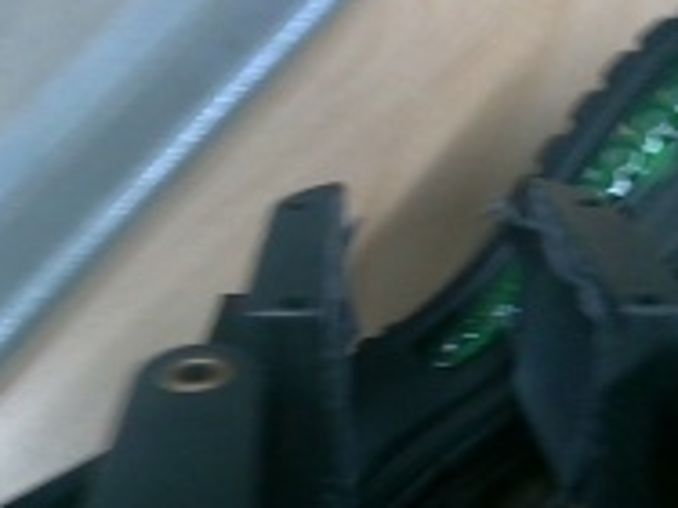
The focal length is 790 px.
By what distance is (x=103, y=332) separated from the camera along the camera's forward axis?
7.22 inches

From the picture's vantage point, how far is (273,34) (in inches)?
8.10

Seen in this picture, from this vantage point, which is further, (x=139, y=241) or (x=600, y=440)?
(x=139, y=241)

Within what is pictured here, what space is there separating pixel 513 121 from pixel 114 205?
0.329 feet

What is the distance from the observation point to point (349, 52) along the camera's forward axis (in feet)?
0.674

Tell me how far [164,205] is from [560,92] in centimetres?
10.4

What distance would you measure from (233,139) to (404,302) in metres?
0.059

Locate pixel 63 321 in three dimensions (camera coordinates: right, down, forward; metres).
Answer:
(-0.063, 0.016, 0.184)

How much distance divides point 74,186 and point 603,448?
0.149 m

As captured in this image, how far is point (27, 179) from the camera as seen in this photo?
0.195m

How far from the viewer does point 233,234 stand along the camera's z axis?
0.190 metres

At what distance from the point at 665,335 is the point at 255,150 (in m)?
0.135

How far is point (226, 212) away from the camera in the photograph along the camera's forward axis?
19.2cm

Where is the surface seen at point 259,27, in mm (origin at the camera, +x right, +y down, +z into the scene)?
(-20, -58, 207)

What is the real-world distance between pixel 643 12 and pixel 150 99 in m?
0.132

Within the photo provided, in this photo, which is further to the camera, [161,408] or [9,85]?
[9,85]

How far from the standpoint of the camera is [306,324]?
0.084m

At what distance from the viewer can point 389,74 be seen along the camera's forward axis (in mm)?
203

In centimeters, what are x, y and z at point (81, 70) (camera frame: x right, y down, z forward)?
(-6.4, -4.6, 20.3)

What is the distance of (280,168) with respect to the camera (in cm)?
19.5

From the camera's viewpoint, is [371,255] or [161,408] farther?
[371,255]
